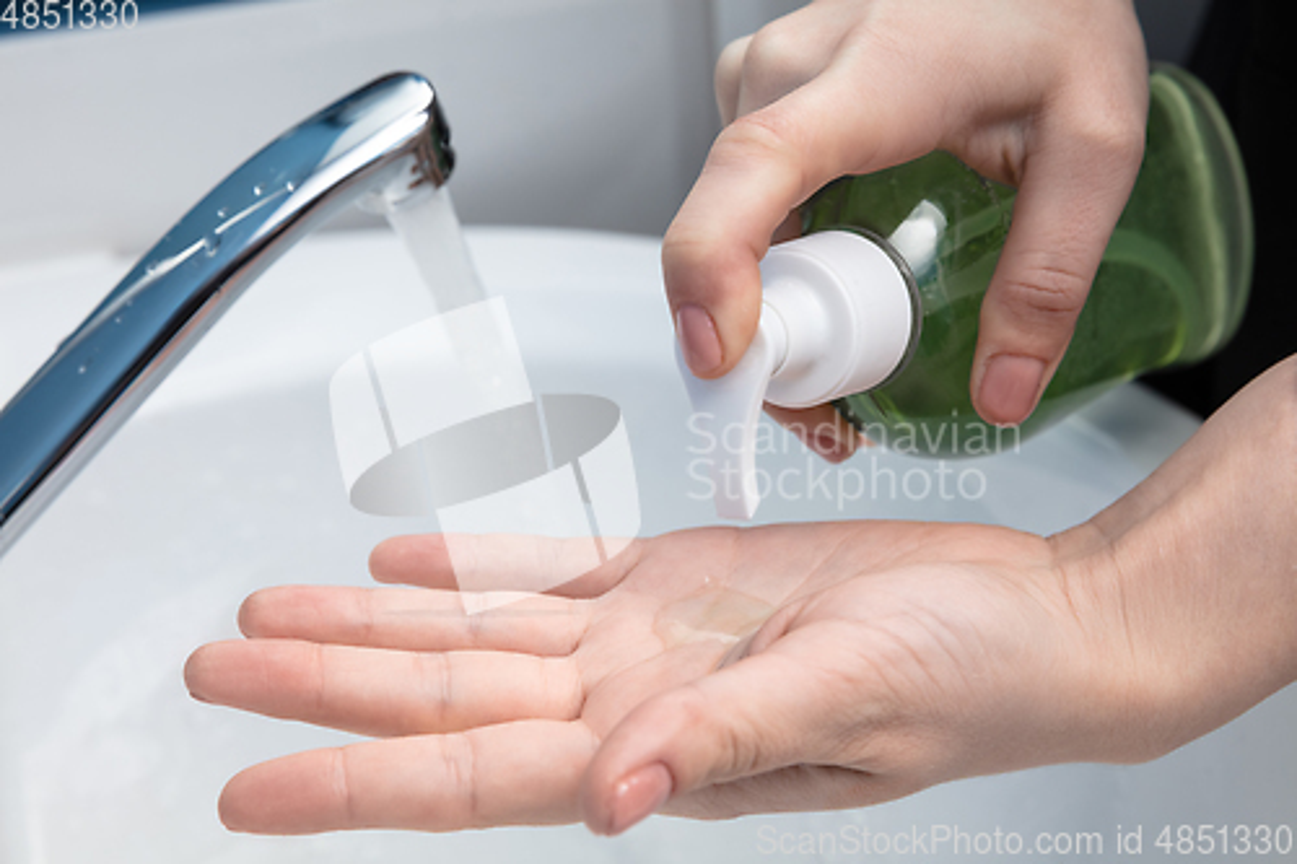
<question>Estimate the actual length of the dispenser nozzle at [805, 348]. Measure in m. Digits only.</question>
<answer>0.056</answer>
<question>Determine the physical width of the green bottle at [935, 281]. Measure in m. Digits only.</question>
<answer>0.065</answer>
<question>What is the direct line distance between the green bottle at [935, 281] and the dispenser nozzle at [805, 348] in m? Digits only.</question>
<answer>0.052</answer>
